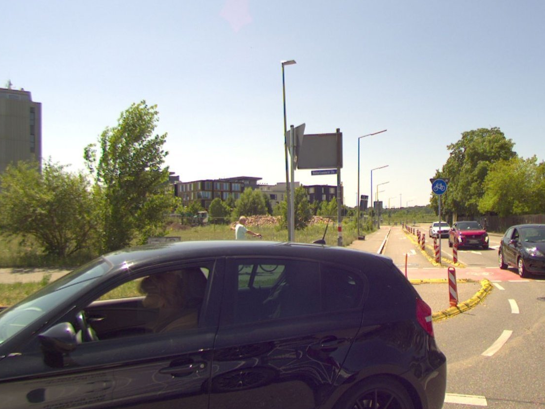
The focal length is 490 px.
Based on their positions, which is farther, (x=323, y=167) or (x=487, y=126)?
(x=487, y=126)

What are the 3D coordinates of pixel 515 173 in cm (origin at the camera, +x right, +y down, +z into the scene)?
(2663, -331, 5154)

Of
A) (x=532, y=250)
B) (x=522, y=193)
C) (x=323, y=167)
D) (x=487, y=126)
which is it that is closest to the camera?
(x=532, y=250)

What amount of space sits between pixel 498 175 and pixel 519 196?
10.7ft

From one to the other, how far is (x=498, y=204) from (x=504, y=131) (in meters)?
24.8

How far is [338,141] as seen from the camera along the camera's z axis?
15.4 m

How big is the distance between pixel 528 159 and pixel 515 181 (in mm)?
5002

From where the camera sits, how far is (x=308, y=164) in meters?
15.8

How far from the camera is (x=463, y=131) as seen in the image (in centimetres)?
7453

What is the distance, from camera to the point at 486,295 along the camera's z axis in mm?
9714

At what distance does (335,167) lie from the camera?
15.6 metres

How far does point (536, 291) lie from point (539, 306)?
206cm

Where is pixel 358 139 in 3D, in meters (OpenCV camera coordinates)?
(7.33, -5.21, 40.58)

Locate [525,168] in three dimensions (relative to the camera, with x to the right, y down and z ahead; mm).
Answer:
(29161, -4061, 54101)

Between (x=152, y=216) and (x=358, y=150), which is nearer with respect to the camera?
(x=152, y=216)

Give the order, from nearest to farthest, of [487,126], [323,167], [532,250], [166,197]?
1. [532,250]
2. [323,167]
3. [166,197]
4. [487,126]

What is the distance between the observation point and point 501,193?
2070 inches

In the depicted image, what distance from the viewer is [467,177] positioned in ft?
208

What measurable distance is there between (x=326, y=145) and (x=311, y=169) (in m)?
0.93

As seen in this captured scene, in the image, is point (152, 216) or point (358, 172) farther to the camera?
point (358, 172)

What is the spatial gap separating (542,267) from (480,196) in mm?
51540

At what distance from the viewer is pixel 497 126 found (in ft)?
240

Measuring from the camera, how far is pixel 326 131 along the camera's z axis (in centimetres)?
1562
